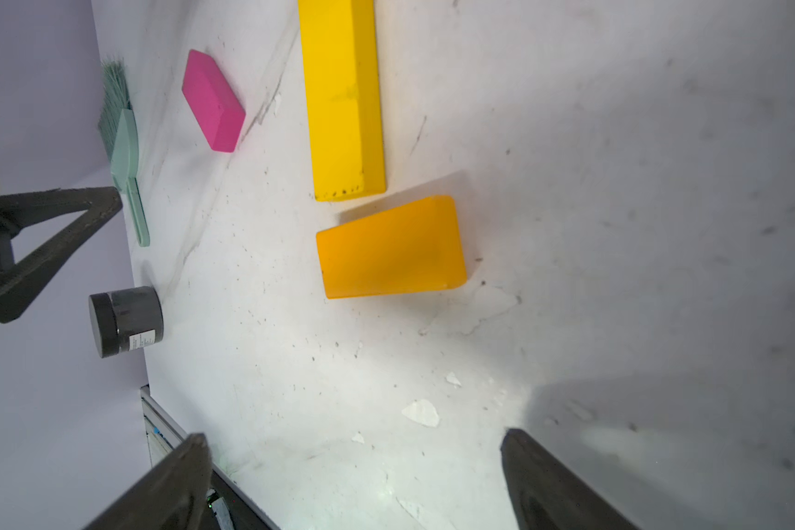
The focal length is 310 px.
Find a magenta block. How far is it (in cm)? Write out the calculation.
Location: (218, 112)
Edge pixels: (188, 54), (235, 145)
Size in pixels = √((235 − 188)² + (145 − 54)²) = 102 px
True size ≈ 6.5 cm
Depth = focal length × true size / size in pixels = 310 × 6.5 / 102 = 19.8 cm
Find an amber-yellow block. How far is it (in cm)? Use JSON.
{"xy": [335, 21], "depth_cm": 11.8}
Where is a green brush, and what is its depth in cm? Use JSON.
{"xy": [116, 125], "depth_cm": 38.1}
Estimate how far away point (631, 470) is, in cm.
8.6
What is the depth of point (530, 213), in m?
0.094
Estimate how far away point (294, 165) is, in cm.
16.9
